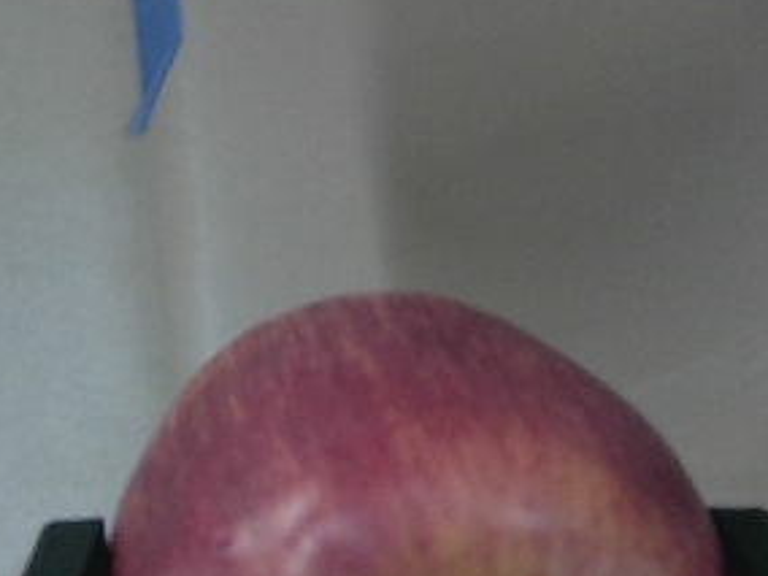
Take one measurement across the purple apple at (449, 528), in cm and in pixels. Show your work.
Real span ~ 6.4 cm
Edges: (114, 528), (712, 528)
Span in the image = 712 - 114 = 598 px
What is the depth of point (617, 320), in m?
0.271
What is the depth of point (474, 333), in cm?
14.6
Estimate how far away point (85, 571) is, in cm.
13.9
